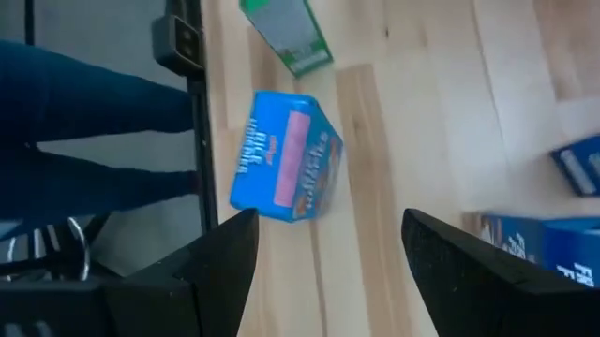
Which direction, right or left, would a robot push the blue box near (576,157) to get it to the blue cereal carton near (291,153)?
Answer:
Left
Would the gripper be moving toward the green carton near (282,18) if it shifted to the right? (Y/N)
Answer:
N
For reaching the blue box near (576,157), does the green carton near (282,18) go up or down in the picture?
Answer:
Down
The direction from the blue cereal carton near (291,153) to the green carton near (282,18) in the image: down or up?
Answer:
Up
